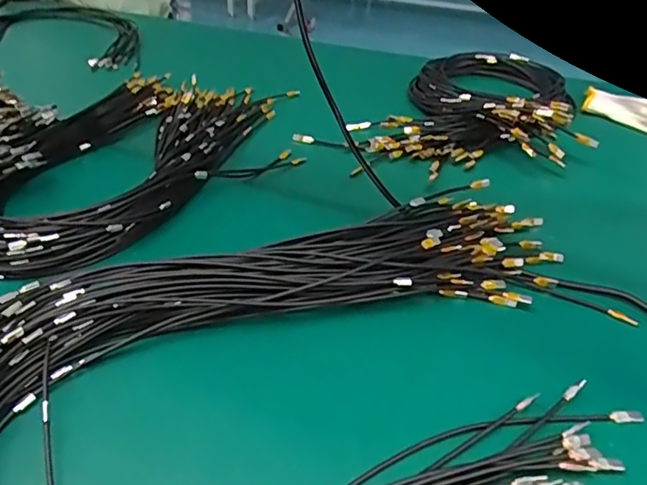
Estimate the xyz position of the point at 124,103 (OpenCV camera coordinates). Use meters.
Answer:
(-0.300, -0.209, 0.814)

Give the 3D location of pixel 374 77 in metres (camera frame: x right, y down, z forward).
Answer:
(0.085, -0.276, 0.935)

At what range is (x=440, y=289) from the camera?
52.9cm

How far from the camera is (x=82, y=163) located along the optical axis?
731 millimetres

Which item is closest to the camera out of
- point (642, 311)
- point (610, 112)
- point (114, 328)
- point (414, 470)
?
point (414, 470)

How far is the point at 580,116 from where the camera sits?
0.890m

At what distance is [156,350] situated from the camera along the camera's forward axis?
464 millimetres

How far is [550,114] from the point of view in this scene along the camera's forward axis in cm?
71.7

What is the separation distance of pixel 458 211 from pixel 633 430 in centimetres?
26.7

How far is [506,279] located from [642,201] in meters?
0.264

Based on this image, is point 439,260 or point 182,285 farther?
point 439,260

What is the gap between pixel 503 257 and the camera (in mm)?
564

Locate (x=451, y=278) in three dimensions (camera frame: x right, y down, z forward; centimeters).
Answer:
(12.0, 3.3, 53.0)

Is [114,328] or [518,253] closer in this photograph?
[114,328]

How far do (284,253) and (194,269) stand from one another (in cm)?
8.7

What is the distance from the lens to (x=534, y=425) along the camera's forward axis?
41.4 cm

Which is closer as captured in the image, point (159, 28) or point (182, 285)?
point (182, 285)

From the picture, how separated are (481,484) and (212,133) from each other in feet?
1.885

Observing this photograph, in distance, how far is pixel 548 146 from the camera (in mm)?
741

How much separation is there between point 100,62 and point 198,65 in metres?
0.201

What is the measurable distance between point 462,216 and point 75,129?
20.85 inches

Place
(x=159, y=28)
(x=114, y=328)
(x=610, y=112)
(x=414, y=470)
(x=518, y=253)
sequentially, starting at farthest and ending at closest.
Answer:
(x=159, y=28)
(x=610, y=112)
(x=518, y=253)
(x=114, y=328)
(x=414, y=470)

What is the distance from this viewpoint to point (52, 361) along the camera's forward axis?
42.8cm
